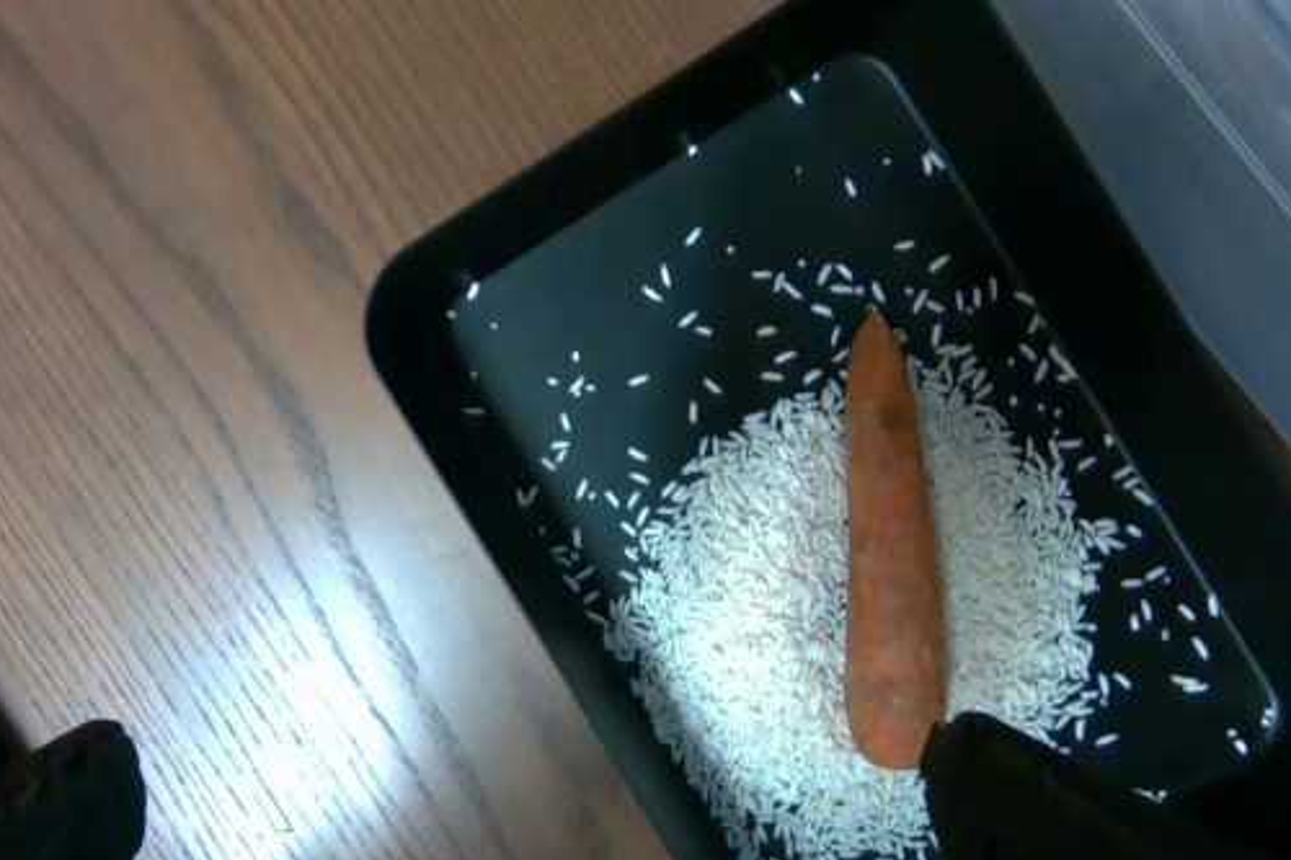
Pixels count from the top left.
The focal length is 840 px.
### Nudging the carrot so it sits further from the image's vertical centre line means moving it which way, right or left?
right

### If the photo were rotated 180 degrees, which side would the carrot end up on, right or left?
left

